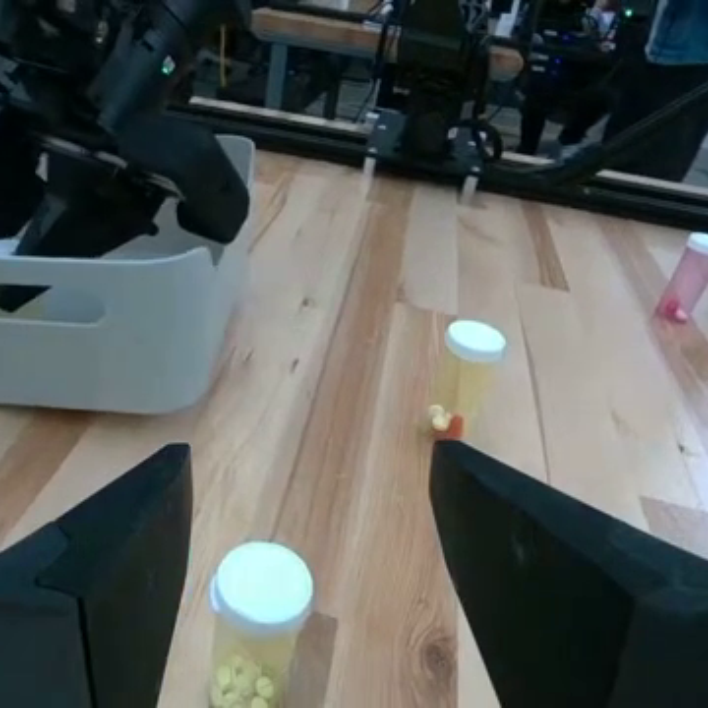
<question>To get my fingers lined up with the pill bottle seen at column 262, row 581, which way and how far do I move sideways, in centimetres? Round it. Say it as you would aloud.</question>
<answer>left by one centimetre</answer>
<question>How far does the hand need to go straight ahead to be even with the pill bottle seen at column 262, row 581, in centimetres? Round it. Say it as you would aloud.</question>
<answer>five centimetres</answer>
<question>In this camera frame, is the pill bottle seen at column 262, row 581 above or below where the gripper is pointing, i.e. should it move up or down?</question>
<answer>down</answer>
